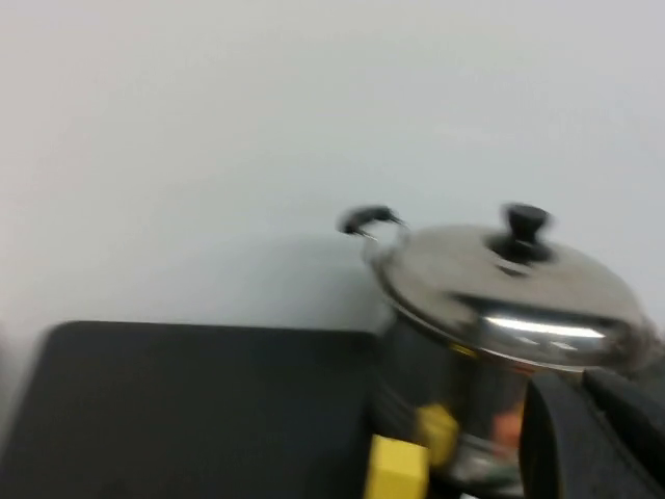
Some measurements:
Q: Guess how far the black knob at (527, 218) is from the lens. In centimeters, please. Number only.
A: 51.1
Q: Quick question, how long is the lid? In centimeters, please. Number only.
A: 20.5
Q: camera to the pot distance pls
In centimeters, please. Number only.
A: 46.2
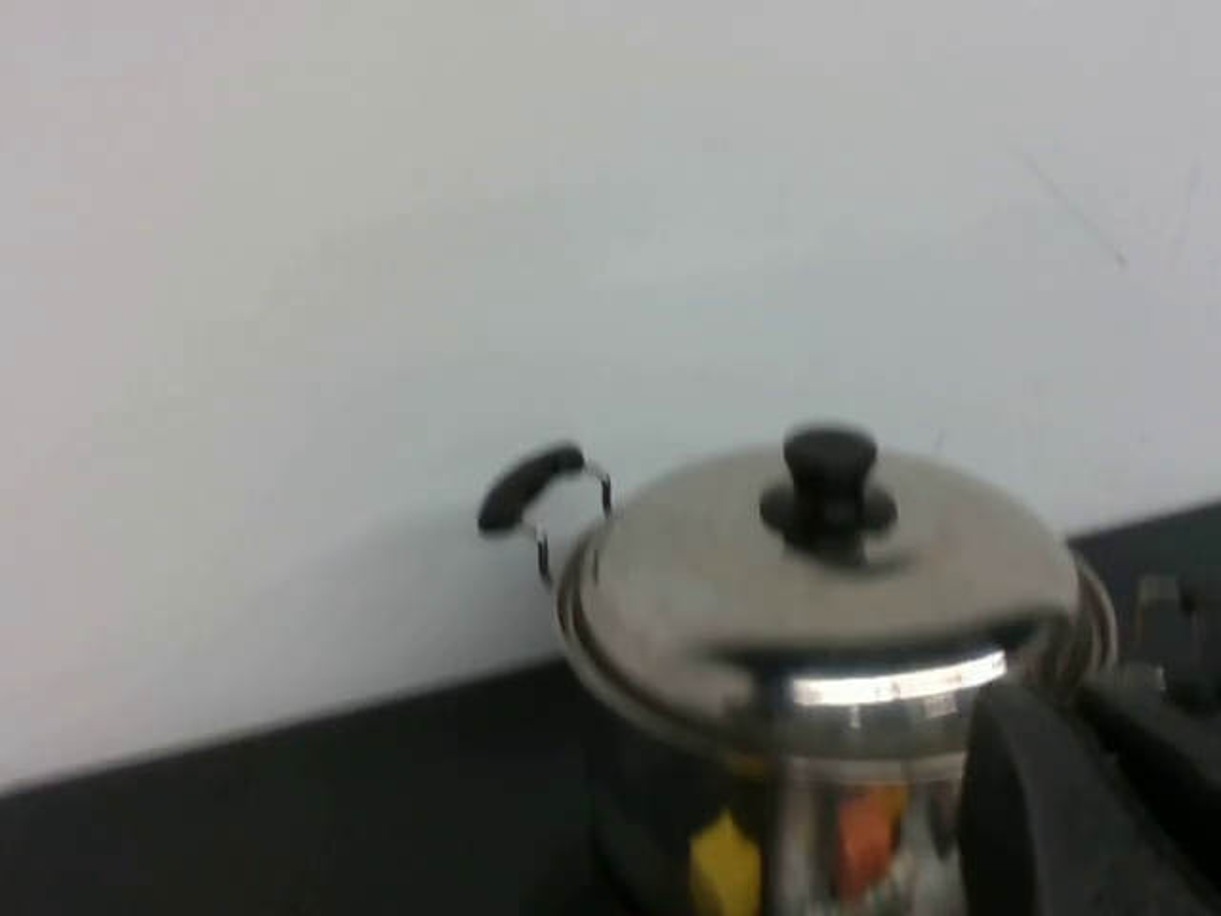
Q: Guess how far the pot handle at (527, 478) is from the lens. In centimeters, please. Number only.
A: 59.2
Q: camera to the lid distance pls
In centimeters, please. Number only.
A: 46.3
